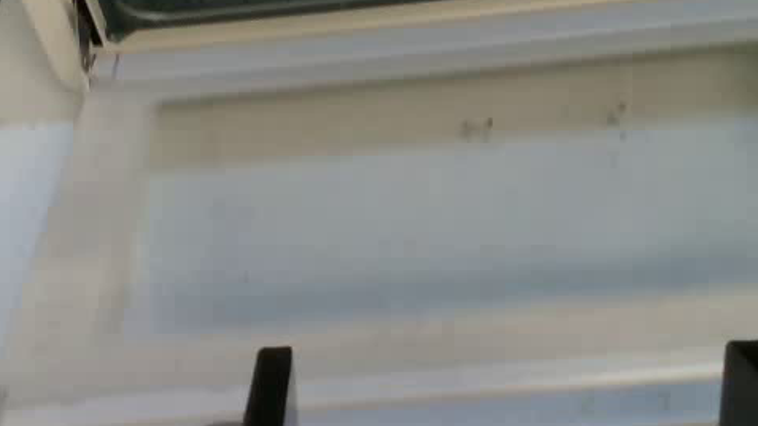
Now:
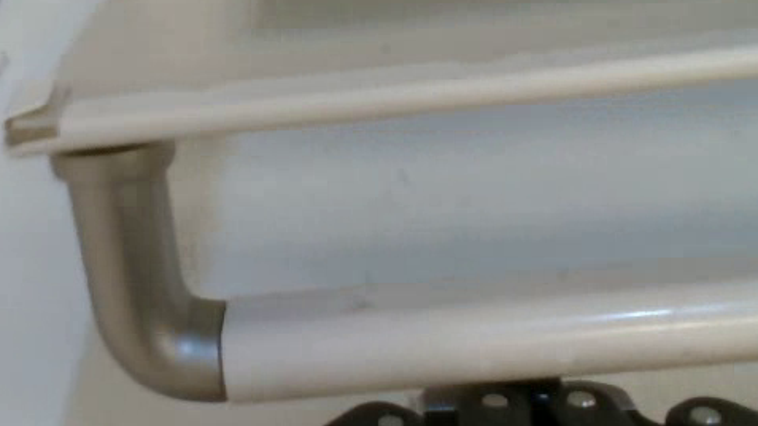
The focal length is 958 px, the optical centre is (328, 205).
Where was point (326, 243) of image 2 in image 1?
[182, 339]
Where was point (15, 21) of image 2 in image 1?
out of view
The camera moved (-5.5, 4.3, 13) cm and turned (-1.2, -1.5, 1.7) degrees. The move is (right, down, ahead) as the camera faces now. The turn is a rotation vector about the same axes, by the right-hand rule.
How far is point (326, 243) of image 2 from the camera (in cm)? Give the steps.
In image 1: (182, 339)
Lens distortion: small
With the camera's turn undone = (182, 339) rotated by (1.2, 1.5, -1.7) degrees = (212, 322)
Parallax in x = 212 − 326 = -114 px
Pixels from centre = 212 − 328 = -116 px
Depth = (focal length × move right − pixels from centre × move ahead) ÷ parallax = (958 × (-5.5) − (-116) × 13) ÷ (-114) = (-5269 − (-1508)) ÷ (-114) = -3761 ÷ (-114) = 33.0 cm
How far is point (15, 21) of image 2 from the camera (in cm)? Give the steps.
In image 1: out of view, so can't triangulate
Estimated depth ≈ 39.8 cm
